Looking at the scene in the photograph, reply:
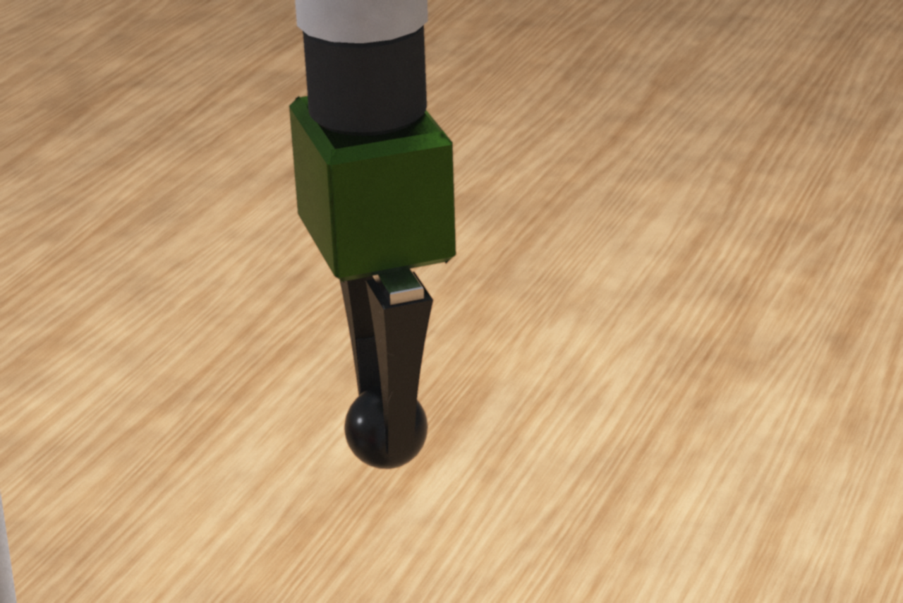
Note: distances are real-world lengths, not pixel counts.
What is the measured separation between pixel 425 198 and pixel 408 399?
0.10 metres

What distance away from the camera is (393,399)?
2.655 feet

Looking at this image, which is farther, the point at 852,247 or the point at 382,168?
the point at 852,247

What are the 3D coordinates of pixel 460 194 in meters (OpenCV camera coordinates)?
(0.007, -0.087, 1.463)

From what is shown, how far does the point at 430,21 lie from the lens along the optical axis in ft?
5.97

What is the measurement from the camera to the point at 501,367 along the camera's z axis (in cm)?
122.2

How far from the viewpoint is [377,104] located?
745mm

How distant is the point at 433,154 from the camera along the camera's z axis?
29.73 inches

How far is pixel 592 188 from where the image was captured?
4.831 feet

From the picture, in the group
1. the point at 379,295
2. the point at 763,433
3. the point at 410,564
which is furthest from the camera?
the point at 763,433

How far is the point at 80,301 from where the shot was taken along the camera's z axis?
1.31 metres

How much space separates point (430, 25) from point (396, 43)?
109.0cm

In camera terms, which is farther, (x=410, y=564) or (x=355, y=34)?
(x=410, y=564)

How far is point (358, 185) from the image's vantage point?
751 millimetres

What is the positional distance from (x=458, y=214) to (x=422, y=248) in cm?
65.8

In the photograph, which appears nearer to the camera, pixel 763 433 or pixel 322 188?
pixel 322 188

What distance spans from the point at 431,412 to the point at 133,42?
0.75 m

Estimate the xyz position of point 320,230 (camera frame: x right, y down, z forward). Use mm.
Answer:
(-57, -31, 780)

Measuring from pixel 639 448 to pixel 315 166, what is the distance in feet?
1.43

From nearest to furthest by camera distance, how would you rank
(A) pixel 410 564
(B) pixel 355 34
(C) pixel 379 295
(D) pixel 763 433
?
(B) pixel 355 34 → (C) pixel 379 295 → (A) pixel 410 564 → (D) pixel 763 433

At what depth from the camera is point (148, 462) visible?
112.3cm

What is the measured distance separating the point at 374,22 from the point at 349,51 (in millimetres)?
17

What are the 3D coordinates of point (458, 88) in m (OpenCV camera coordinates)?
(0.006, -0.197, 1.663)
